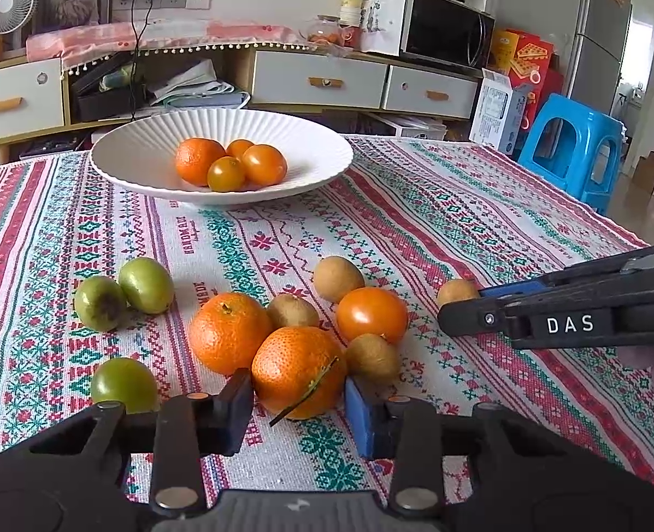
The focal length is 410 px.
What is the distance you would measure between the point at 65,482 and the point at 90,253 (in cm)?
17.3

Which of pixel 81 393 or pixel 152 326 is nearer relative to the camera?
pixel 81 393

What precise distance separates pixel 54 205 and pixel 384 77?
1063 millimetres

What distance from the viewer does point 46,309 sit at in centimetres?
15.6

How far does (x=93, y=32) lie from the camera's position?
705 millimetres

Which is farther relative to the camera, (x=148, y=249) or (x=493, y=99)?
(x=493, y=99)

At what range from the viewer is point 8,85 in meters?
0.622

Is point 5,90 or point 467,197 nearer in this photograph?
point 467,197

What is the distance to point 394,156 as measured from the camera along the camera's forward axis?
40.6cm

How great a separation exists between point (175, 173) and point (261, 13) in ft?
3.364

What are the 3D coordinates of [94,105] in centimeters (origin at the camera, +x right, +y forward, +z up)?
(-51.7, 76.1, 37.1)

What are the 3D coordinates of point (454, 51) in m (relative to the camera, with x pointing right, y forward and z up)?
(0.416, 1.125, 0.683)

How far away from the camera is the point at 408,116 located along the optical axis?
1.246 m

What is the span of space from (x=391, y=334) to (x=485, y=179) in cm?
30.0

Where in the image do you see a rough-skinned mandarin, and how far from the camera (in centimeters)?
[293, 368], 12.2 centimeters

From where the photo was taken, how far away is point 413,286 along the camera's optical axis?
0.700 feet

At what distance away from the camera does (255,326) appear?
14.2cm

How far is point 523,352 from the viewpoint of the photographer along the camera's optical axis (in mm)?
181
